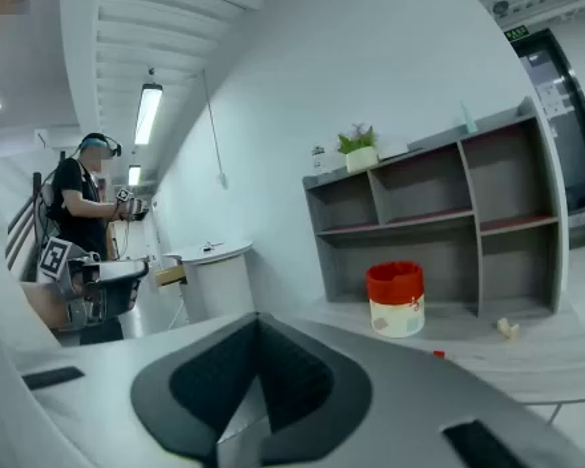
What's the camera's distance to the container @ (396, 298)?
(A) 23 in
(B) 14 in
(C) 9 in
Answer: (A)
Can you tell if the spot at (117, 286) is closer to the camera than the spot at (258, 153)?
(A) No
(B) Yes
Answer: (B)
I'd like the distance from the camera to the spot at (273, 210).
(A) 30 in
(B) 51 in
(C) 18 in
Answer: (B)
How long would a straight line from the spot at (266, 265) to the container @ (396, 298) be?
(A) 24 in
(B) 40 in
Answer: (B)
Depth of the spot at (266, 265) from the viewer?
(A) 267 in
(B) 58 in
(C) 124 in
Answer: (B)
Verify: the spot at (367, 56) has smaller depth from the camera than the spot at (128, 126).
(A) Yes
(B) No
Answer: (A)
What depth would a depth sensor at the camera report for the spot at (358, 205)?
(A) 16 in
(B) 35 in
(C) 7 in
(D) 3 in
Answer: (B)
